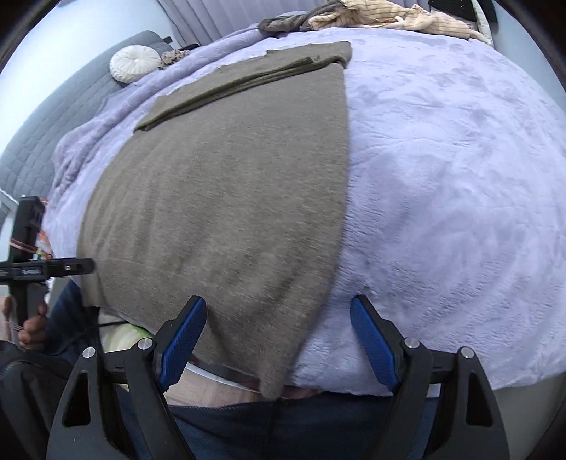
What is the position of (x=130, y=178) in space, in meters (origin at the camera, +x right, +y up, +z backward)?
(-0.193, 0.083, -0.230)

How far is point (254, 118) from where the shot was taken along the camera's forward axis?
184 mm

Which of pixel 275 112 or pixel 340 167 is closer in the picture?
pixel 340 167

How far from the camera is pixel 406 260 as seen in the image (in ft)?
0.311

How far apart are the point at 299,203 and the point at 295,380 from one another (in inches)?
3.97

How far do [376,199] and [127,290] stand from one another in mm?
208

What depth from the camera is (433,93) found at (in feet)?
0.437

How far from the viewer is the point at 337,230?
0.106m

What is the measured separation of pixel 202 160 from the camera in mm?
174

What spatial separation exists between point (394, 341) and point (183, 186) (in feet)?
0.590

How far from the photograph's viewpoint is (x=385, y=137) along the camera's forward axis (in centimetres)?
12.1

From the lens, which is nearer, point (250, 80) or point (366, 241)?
point (366, 241)

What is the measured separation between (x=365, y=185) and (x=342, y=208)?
2.1 cm

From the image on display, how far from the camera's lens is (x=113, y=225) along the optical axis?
0.643 ft

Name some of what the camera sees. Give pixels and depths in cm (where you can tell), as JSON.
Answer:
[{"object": "brown cloth", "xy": [247, 78], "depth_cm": 24.3}, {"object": "round white cushion", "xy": [134, 63]}, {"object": "sweater", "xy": [226, 212], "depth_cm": 13.7}, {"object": "grey quilted headboard", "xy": [42, 134]}]

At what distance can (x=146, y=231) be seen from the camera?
0.166 meters

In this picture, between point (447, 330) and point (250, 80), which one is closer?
point (447, 330)

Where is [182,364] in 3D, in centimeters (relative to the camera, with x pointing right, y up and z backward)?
(-3.8, -5.0, -7.3)
